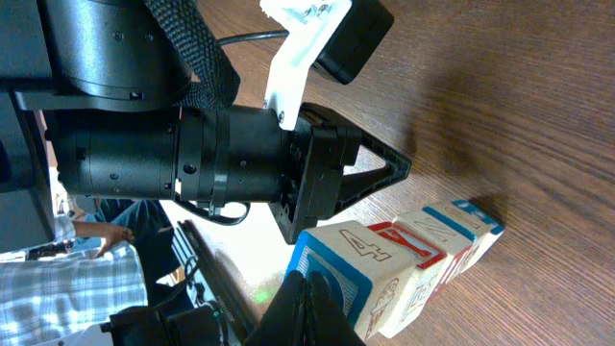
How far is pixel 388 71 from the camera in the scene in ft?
0.803

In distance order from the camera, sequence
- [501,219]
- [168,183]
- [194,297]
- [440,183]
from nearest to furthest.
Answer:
[168,183] < [501,219] < [440,183] < [194,297]

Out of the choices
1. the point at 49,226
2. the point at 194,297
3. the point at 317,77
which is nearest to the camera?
the point at 49,226

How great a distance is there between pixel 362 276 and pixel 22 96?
0.128m

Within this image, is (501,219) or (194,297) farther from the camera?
(194,297)

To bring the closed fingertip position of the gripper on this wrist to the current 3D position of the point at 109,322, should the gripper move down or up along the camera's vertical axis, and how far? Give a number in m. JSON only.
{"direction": "down", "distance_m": 0.127}

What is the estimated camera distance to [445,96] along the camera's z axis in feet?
0.700

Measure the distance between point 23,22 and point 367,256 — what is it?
13.2 cm

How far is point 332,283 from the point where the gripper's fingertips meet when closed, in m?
0.010

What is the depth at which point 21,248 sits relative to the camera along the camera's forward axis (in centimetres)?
12.6

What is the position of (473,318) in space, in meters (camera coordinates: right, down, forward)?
(0.112, 0.098, 0.206)

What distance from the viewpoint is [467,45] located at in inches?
7.94

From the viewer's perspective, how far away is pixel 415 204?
0.233m

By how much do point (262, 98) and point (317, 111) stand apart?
0.677 ft

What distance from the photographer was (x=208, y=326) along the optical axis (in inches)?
15.57

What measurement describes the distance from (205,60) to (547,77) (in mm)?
181

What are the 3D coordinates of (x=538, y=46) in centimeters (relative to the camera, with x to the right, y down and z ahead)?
(13.2, -7.1, 17.4)

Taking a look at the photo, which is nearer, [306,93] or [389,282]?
[389,282]

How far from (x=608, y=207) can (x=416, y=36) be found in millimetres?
154

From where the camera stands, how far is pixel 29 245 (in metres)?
0.127

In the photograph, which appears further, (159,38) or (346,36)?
(346,36)

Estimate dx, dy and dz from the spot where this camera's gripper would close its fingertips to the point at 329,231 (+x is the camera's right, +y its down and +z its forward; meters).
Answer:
(0.009, -0.014, 0.017)

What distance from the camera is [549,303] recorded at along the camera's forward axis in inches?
6.91

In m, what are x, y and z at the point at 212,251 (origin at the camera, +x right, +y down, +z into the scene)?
(-0.143, 0.124, 0.486)

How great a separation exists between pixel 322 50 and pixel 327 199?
74 mm

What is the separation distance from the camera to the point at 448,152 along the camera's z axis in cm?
21.3

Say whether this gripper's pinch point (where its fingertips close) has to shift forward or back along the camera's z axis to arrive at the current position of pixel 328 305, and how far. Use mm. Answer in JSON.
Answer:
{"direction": "back", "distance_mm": 25}
